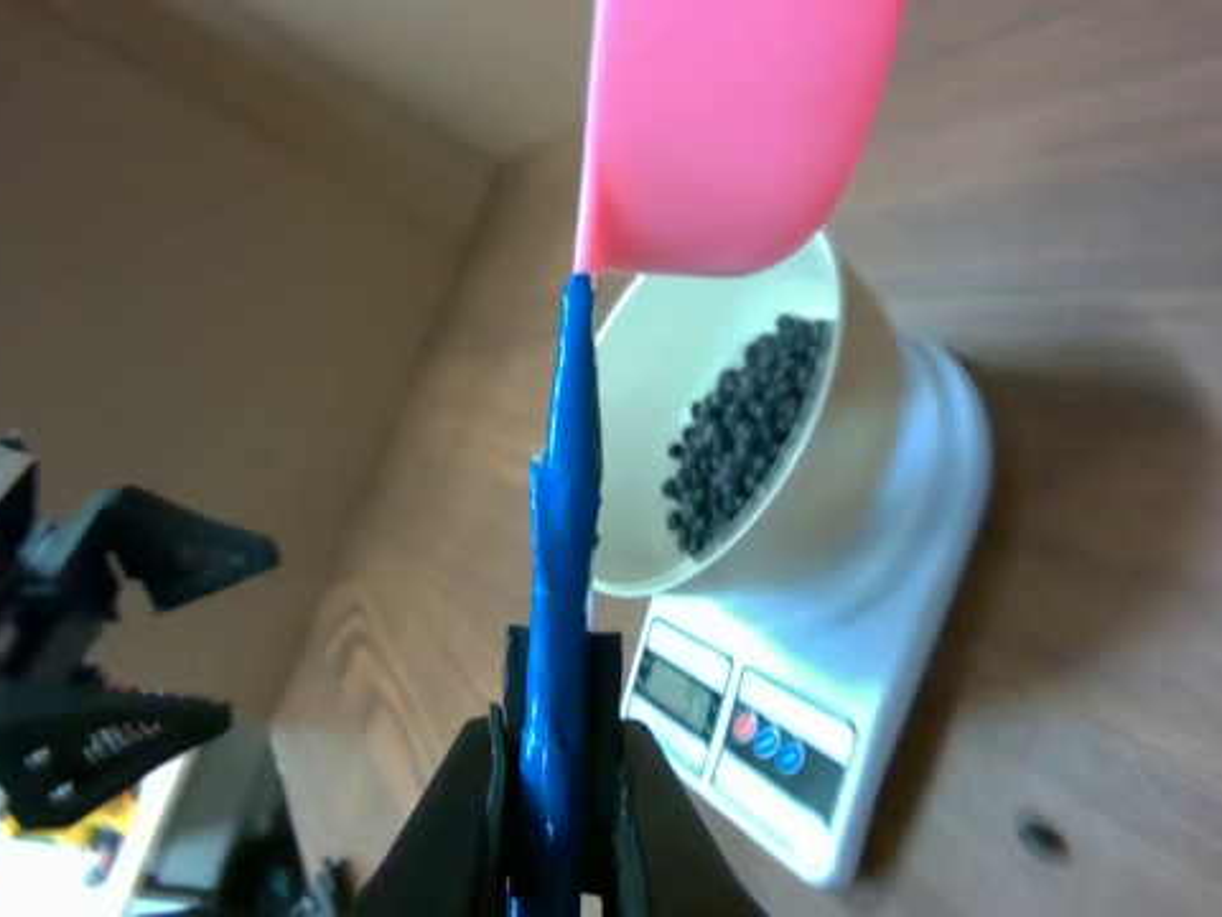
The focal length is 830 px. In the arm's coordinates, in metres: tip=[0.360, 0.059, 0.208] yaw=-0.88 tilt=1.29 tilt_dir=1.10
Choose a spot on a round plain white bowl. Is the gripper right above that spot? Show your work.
Round plain white bowl: at (681, 329)
Where the gripper would land: right of the image
Error right in the image ≈ -0.116 m
Error up in the image ≈ 0.260 m
Image right, in the arm's axes = (cos(yaw), sin(yaw)) = (cos(-0.88), sin(-0.88)) = (0.637, -0.771)
Image up, in the arm's axes = (-sin(yaw), cos(yaw)) = (0.771, 0.637)
Move = error right × image right + error up × image up = -0.116 × (0.637, -0.771) + 0.260 × (0.771, 0.637) = (0.127, 0.255) m
New position = tip + move = (0.360, 0.059) + (0.127, 0.255) = (0.487, 0.314) m
Length of the move = √(0.127² + 0.255²) = 0.285 m
Lined up (within 0.02 m)? 0.285 ≥ 0.02, so no
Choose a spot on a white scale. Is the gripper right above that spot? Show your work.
White scale: at (770, 686)
Where the gripper would land: right of the image
Error right in the image ≈ -0.139 m
Error up in the image ≈ 0.100 m
Image right, in the arm's axes = (cos(yaw), sin(yaw)) = (cos(-0.88), sin(-0.88)) = (0.637, -0.771)
Image up, in the arm's axes = (-sin(yaw), cos(yaw)) = (0.771, 0.637)
Move = error right × image right + error up × image up = -0.139 × (0.637, -0.771) + 0.100 × (0.771, 0.637) = (-0.011, 0.171) m
New position = tip + move = (0.360, 0.059) + (-0.011, 0.171) = (0.349, 0.230) m
Length of the move = √((-0.011)² + 0.171²) = 0.171 m
Lined up (within 0.02 m)? 0.171 ≥ 0.02, so no
